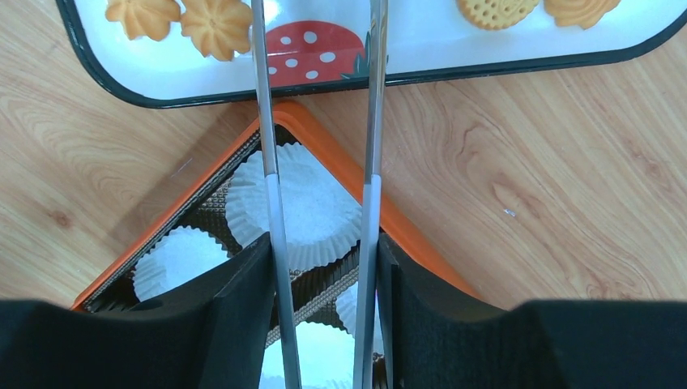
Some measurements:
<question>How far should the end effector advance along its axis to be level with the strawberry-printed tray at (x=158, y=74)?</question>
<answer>about 10.9 centimeters</answer>
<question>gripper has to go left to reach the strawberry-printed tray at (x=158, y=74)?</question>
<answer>yes</answer>
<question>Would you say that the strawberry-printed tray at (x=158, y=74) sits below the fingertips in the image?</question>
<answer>no</answer>
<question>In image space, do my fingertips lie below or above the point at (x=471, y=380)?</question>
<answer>above</answer>
